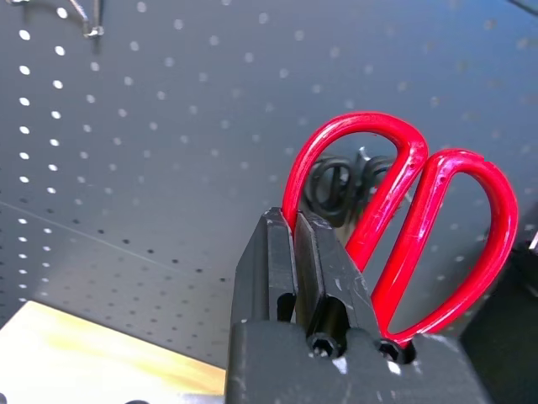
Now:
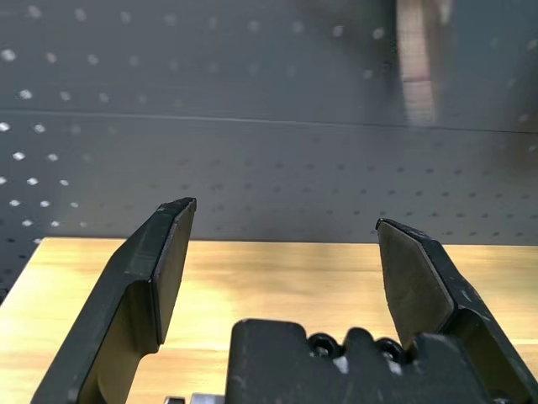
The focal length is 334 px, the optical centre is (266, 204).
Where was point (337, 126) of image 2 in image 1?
hidden
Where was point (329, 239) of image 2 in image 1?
hidden
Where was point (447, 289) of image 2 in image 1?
on the gripper
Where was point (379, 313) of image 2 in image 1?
out of view
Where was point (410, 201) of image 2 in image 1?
hidden
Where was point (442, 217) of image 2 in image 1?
hidden
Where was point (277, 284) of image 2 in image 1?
out of view
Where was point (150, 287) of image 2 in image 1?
on the gripper
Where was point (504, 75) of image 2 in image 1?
[398, 327]
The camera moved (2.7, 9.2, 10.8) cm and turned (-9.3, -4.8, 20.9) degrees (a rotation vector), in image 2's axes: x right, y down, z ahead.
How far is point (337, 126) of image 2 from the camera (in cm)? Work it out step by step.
In image 1: hidden, so can't triangulate
Depth ≈ 22.7 cm
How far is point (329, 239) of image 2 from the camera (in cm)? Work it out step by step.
In image 1: hidden, so can't triangulate
Depth ≈ 30.2 cm
